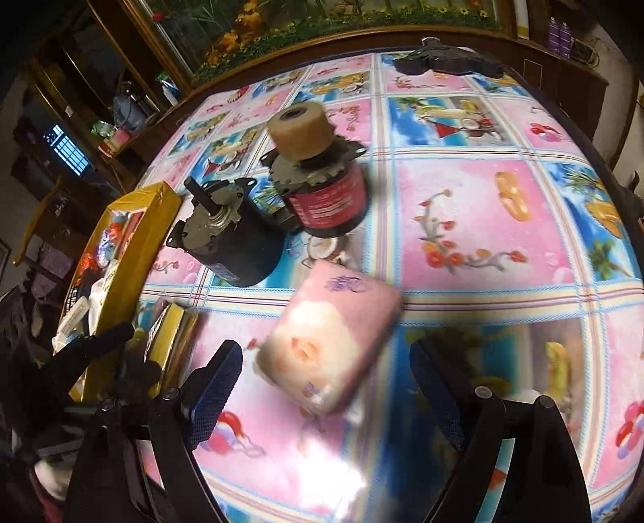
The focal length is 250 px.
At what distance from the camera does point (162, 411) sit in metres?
0.06

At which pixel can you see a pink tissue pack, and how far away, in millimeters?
[326,338], 120 millimeters

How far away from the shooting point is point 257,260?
0.533ft

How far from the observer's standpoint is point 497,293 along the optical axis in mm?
123

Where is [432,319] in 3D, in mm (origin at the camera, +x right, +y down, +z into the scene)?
(61, 24, 131)

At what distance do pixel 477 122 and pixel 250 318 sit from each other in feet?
0.95

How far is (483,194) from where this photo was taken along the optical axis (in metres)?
0.15

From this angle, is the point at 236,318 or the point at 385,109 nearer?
the point at 236,318

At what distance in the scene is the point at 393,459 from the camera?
4.01 inches

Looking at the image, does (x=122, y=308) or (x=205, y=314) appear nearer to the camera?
(x=205, y=314)

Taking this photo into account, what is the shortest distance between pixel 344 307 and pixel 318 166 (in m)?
0.08

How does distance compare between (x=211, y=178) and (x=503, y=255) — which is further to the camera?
(x=211, y=178)

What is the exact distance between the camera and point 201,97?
1.01 meters

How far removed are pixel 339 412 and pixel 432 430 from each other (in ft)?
0.17

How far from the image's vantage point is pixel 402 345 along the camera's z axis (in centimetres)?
13.0

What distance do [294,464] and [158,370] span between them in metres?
0.11

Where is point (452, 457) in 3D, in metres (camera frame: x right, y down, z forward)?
(0.066, 0.094, 0.092)

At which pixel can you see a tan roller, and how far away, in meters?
[301,134], 0.108 meters

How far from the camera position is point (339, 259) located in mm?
167
